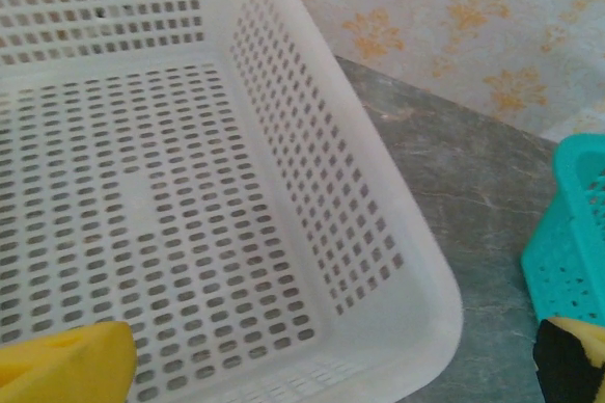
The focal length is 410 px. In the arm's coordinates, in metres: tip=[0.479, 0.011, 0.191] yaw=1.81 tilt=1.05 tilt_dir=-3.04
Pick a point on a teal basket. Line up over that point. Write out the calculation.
Teal basket: pixel (594, 254)
Going straight down, the gripper lands at: (283, 393)
Error right in the picture ≈ 0.153 m
Error up in the picture ≈ 0.063 m
Picture right, in the arm's axes = (cos(yaw), sin(yaw)) = (cos(1.81), sin(1.81)) = (-0.237, 0.972)
Picture up, in the arm's axes = (-sin(yaw), cos(yaw)) = (-0.972, -0.237)
Move = error right × picture right + error up × picture up = 0.153 × (-0.237, 0.972) + 0.063 × (-0.972, -0.237) = (-0.097, 0.134) m
Target = tip + move = (0.479, 0.011) + (-0.097, 0.134) = (0.382, 0.145) m
Distance to move = √((-0.097)² + 0.134²) = 0.165 m
Already lined up (within 0.02 m)? 0.165 ≥ 0.02, so no
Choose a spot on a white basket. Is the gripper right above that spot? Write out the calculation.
White basket: pixel (203, 192)
Going straight down, the gripper lands at: (283, 393)
Error right in the picture ≈ -0.058 m
Error up in the picture ≈ 0.140 m
Picture right, in the arm's axes = (cos(yaw), sin(yaw)) = (cos(1.81), sin(1.81)) = (-0.237, 0.972)
Picture up, in the arm's axes = (-sin(yaw), cos(yaw)) = (-0.972, -0.237)
Move = error right × picture right + error up × picture up = -0.058 × (-0.237, 0.972) + 0.140 × (-0.972, -0.237) = (-0.122, -0.090) m
Target = tip + move = (0.479, 0.011) + (-0.122, -0.090) = (0.357, -0.079) m
Distance to move = √((-0.122)² + (-0.090)²) = 0.152 m
Lined up (within 0.02 m)? 0.152 ≥ 0.02, so no
